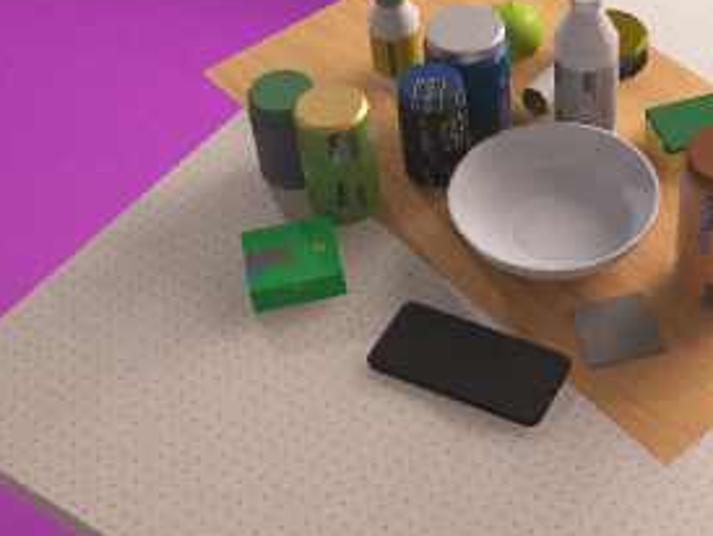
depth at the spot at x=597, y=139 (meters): 1.3
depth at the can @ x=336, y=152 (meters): 1.3
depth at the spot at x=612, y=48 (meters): 1.3
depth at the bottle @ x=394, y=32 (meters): 1.4
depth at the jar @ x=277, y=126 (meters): 1.3
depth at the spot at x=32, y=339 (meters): 1.3
